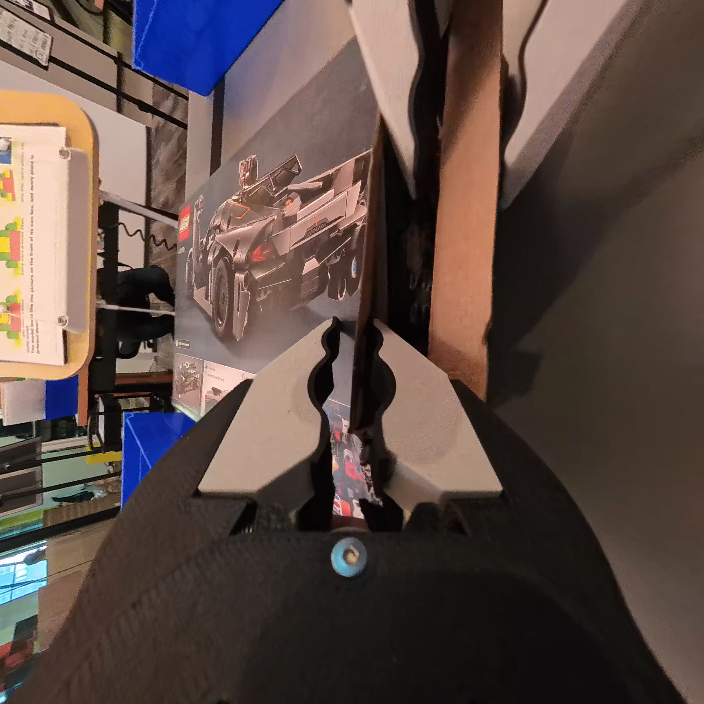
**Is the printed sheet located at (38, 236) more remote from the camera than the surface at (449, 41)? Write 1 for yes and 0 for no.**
1

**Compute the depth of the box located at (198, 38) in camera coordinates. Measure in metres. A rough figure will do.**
That's 0.39 m.

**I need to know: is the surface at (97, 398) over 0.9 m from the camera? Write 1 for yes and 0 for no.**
1

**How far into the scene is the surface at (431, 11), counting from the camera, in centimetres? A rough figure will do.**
9 cm from the camera.

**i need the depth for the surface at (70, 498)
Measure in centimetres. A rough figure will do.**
Around 473 cm.

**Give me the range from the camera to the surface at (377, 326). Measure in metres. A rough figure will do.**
0.12 m or so.

